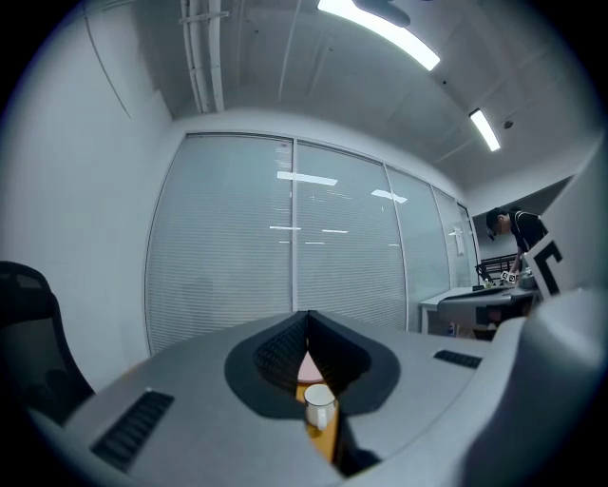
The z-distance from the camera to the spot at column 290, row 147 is 110.5 centimetres.
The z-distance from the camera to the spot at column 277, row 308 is 83.1 centimetres.
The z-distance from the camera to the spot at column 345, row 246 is 103.3 centimetres.
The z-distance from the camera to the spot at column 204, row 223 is 82.6 centimetres.
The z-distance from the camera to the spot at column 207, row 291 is 74.4 centimetres.
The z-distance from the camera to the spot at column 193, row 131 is 86.9 centimetres.
